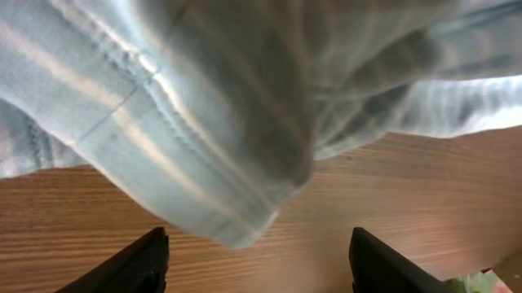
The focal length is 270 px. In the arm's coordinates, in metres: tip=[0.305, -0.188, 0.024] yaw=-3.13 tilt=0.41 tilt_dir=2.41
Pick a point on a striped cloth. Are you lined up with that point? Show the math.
Striped cloth: pixel (194, 94)
Where the gripper would land: (256, 232)
Gap right in the image: about -0.012 m
Gap up in the image: about 0.058 m
Image right, in the arm's axes = (cos(yaw), sin(yaw)) = (cos(-3.13), sin(-3.13)) = (-1.000, -0.012)
Image up, in the arm's axes = (-sin(yaw), cos(yaw)) = (0.012, -1.000)
Move = gap right * image right + gap up * image up = -0.012 * (-1.000, -0.012) + 0.058 * (0.012, -1.000) = (0.013, -0.058) m
Goal = tip + move = (0.305, -0.188) + (0.013, -0.058) = (0.318, -0.246) m
Length of the move = sqrt(0.013^2 + (-0.058)^2) = 0.059 m
Lined up (within 0.02 m)? 0.059 >= 0.02, so no
